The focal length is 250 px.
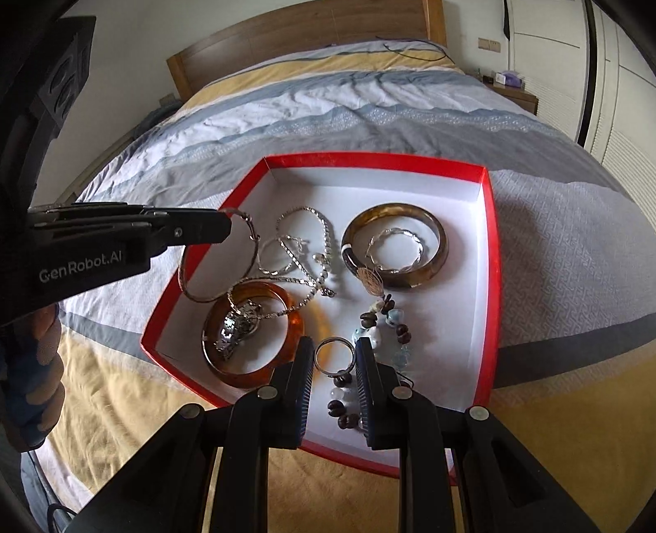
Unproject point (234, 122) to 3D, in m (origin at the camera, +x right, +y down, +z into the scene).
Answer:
(-0.238, -0.366, 0.540)

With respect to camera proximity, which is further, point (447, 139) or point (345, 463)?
point (447, 139)

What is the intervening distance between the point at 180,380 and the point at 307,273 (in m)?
0.111

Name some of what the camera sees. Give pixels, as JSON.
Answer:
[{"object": "dark bangle", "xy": [435, 241]}, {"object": "wooden headboard", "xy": [308, 39]}, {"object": "thin wire hoop", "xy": [216, 274]}, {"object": "bead bracelet", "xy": [386, 323]}, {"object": "small silver ring", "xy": [333, 356]}, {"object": "amber bangle", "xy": [293, 328]}]

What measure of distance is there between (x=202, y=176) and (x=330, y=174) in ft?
0.781

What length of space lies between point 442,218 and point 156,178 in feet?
1.700

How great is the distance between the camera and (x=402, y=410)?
0.217 ft

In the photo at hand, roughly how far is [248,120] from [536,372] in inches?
25.82

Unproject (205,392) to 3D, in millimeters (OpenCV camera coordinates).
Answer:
(-67, 67, 115)

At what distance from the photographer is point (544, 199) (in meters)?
0.172

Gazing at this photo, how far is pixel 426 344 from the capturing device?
134 mm

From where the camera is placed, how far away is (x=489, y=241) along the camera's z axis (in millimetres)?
133

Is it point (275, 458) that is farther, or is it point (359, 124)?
point (359, 124)

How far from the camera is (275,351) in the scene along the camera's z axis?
0.150m

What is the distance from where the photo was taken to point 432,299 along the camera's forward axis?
149 mm

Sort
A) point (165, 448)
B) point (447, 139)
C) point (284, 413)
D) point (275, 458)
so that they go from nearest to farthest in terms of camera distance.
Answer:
point (165, 448) → point (284, 413) → point (275, 458) → point (447, 139)

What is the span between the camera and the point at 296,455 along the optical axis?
10.9cm

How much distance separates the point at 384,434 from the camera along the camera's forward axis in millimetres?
60
